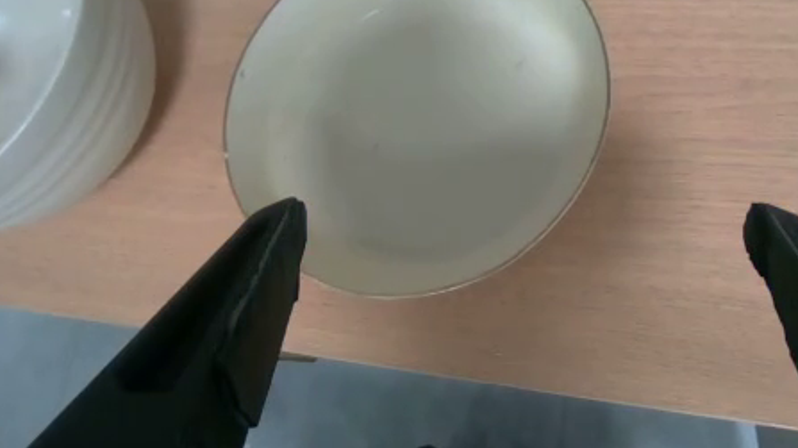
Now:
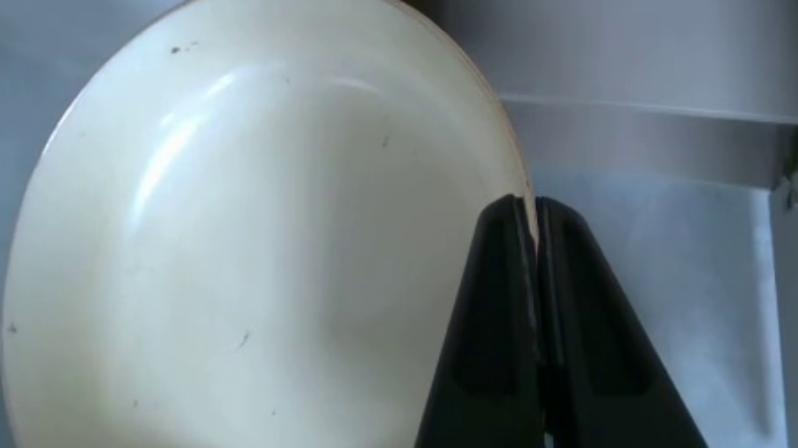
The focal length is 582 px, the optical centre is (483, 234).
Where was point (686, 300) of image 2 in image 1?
out of view
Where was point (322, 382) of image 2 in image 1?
out of view
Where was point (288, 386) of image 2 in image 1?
out of view
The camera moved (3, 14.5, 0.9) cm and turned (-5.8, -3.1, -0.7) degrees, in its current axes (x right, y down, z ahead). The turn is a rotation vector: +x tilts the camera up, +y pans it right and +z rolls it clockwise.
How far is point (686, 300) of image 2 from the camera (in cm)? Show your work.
In image 1: out of view, so can't triangulate
Depth ≈ 85.2 cm
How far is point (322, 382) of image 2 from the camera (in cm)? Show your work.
In image 1: out of view, so can't triangulate
Depth ≈ 17.7 cm
